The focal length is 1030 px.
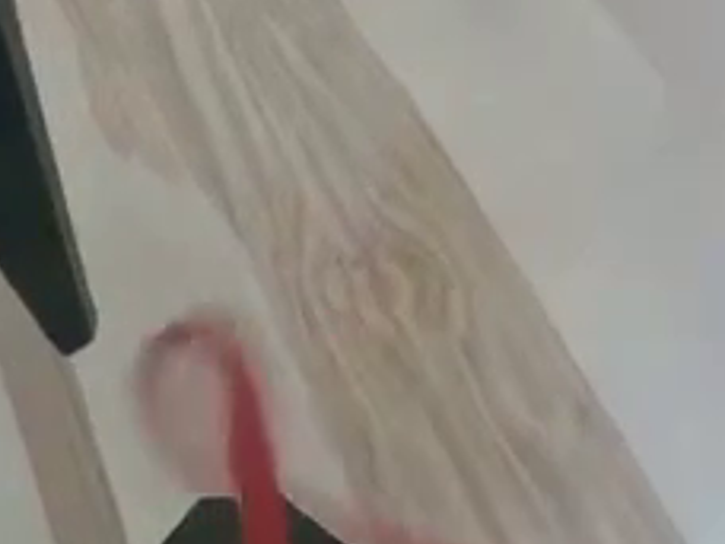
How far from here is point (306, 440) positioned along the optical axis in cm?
19.8

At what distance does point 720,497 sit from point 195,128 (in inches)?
5.24

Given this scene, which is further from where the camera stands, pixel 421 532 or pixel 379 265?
pixel 379 265

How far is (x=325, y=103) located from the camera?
238mm

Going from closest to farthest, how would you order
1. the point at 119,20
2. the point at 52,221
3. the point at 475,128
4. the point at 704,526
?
the point at 52,221 → the point at 704,526 → the point at 475,128 → the point at 119,20

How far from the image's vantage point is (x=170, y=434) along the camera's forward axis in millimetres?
202

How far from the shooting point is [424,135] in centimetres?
22.9

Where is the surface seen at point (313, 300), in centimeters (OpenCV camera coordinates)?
(-1.1, 0.6, 21.3)

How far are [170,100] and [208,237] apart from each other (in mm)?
41

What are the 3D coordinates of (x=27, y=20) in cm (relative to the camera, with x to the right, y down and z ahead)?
(-8.9, -6.7, 26.9)

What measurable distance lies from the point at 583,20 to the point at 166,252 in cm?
10.0

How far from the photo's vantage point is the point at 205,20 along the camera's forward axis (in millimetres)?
257

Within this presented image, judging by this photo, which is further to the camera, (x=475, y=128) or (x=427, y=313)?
(x=475, y=128)

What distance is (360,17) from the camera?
0.249 m

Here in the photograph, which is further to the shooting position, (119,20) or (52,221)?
(119,20)

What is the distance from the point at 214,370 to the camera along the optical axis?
20.8 centimetres

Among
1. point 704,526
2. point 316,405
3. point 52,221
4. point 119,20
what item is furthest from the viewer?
point 119,20

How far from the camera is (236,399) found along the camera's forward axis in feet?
0.670

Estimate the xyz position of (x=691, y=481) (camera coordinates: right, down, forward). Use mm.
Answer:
(54, 35, 185)

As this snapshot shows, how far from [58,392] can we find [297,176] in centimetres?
6.9

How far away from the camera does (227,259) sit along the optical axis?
0.221 metres

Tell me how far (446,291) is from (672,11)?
0.077 m

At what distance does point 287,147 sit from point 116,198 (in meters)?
0.041
